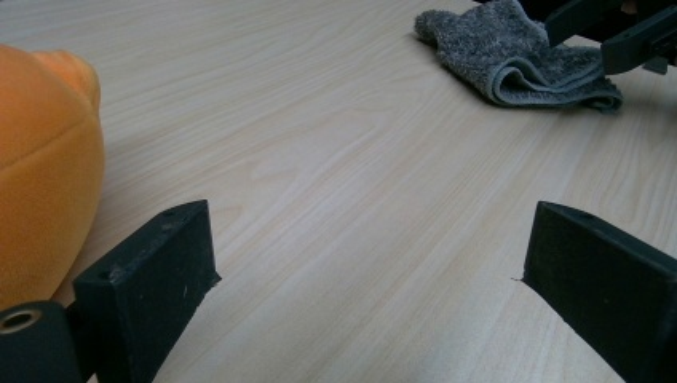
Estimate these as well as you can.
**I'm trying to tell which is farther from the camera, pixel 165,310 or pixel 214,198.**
Pixel 214,198

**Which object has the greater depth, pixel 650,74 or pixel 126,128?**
Pixel 650,74

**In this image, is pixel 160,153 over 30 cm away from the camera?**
No

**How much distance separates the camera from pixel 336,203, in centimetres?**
19.4 cm

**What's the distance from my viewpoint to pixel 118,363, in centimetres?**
6.0 cm

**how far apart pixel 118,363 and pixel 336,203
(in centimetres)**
14.1 cm

